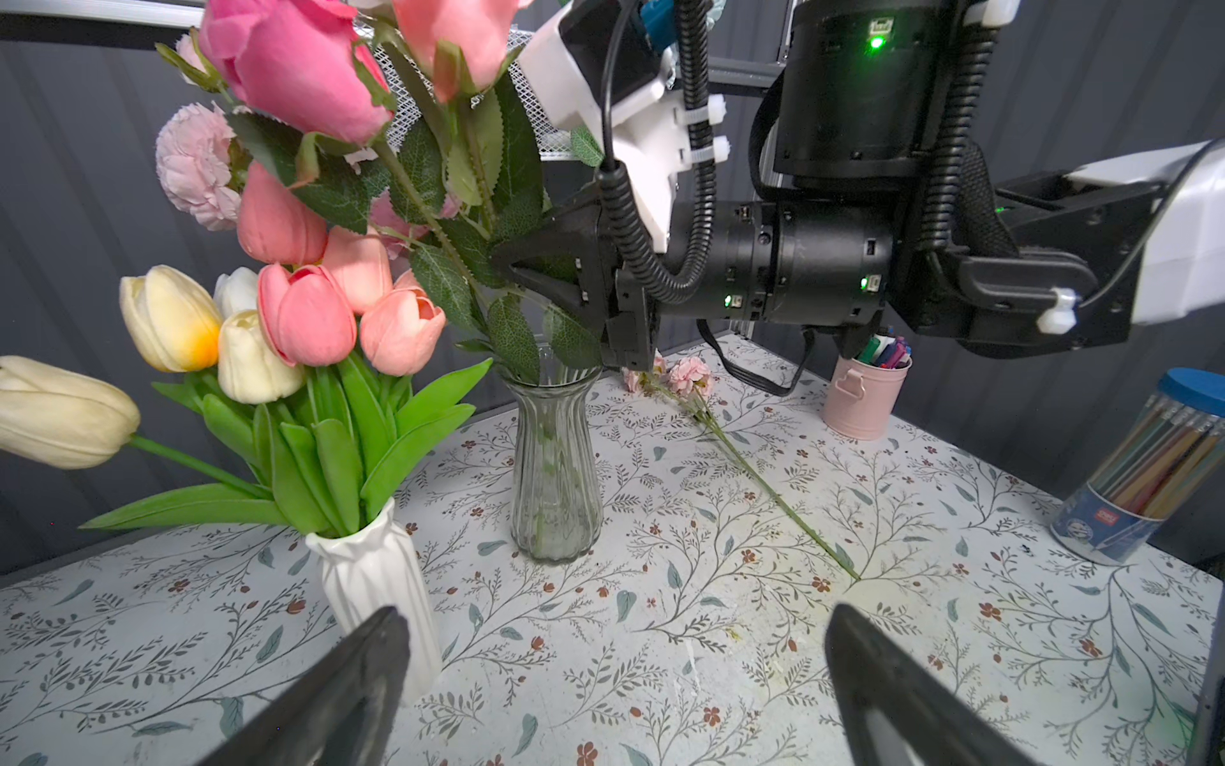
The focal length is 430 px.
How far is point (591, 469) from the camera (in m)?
0.436
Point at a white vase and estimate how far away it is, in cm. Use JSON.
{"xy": [367, 562], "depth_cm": 27.4}
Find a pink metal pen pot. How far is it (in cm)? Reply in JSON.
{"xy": [861, 394], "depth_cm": 61.8}
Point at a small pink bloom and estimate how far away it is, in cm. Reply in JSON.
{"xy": [193, 139], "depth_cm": 25.9}
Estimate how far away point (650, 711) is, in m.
0.351
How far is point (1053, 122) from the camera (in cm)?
52.9
